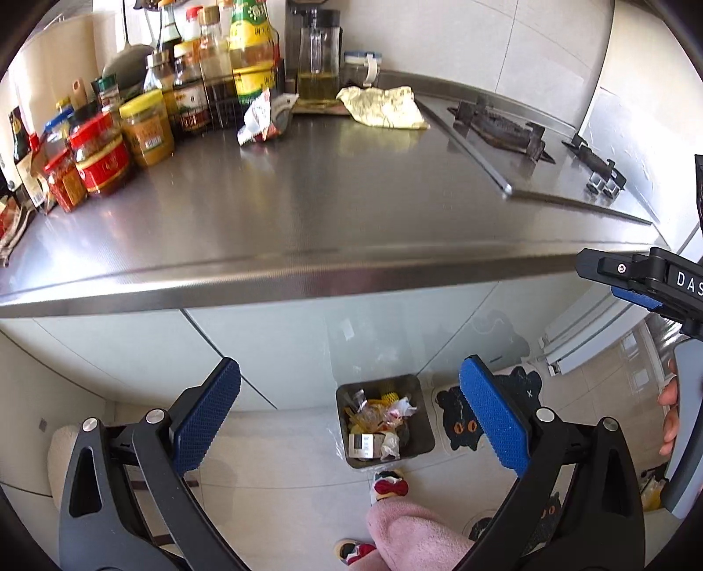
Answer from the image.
camera-to-spot at (450, 179) distance: 29.2 centimeters.
farther item, the spot at (294, 124) vs the spot at (177, 172): The spot at (294, 124).
the spot at (203, 298) depth (from camera): 19.6 centimeters.
the spot at (179, 203)–the spot at (294, 124) distance: 22.2 centimeters.
estimated depth of the spot at (179, 203): 23.6 centimeters.
dist the spot at (450, 179) to the spot at (264, 372): 41.7 centimeters.
the spot at (333, 382) camera range: 55.2 centimeters.
